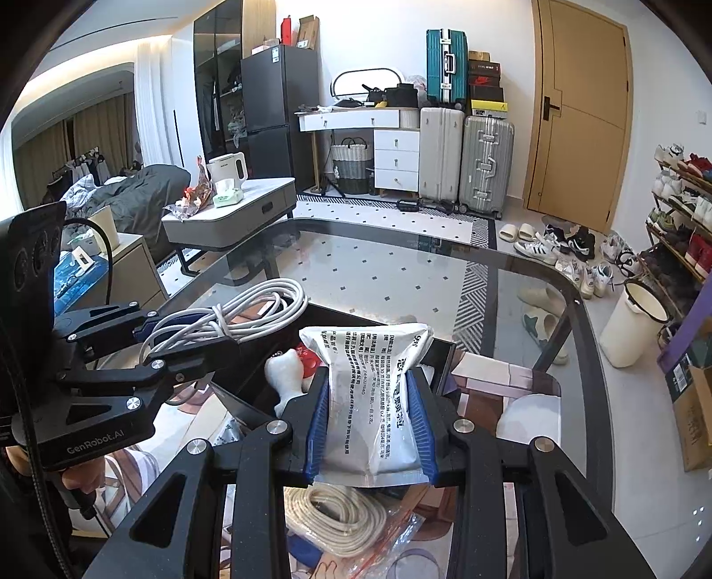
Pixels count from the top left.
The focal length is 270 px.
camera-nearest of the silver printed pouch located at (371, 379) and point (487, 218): silver printed pouch located at (371, 379)
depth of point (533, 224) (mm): 1733
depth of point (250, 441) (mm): 70
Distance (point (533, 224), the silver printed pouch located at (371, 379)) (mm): 2144
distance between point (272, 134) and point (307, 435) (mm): 2535
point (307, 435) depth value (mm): 77
